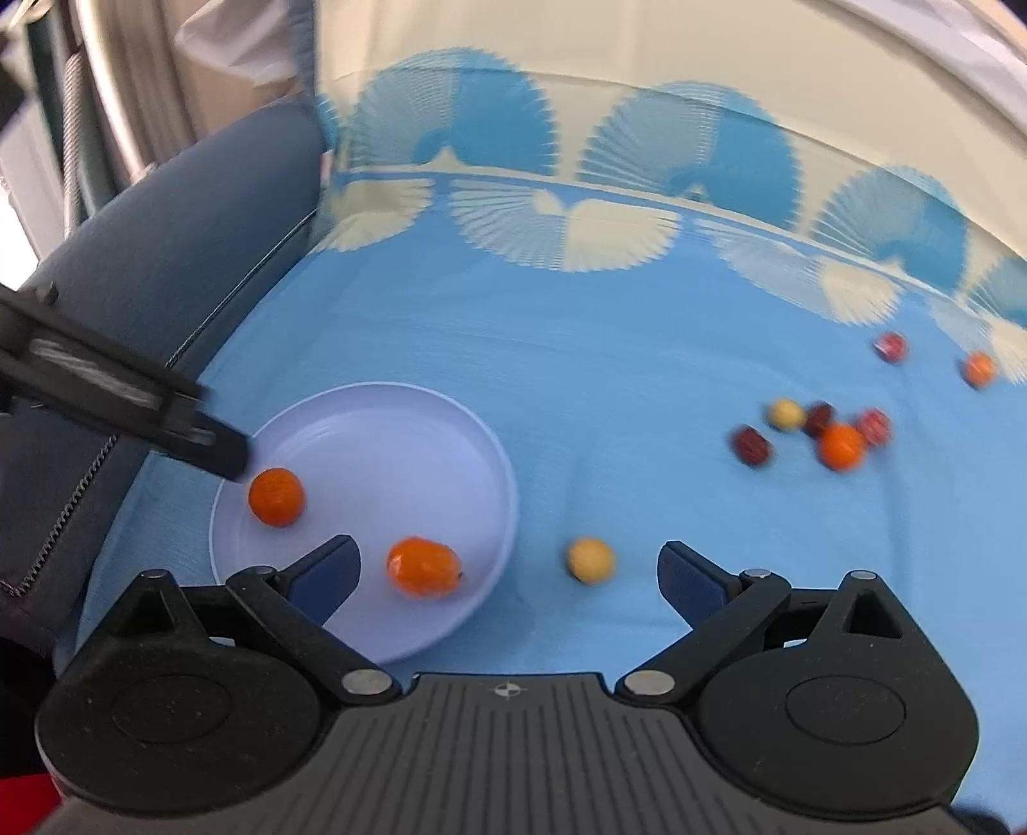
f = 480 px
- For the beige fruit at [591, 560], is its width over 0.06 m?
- No
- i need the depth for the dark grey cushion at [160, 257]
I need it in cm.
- 31.8 cm
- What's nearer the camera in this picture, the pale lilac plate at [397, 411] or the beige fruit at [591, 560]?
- The beige fruit
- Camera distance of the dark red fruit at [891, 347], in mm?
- 367 mm
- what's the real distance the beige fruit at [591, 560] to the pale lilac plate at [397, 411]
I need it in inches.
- 6.7 in
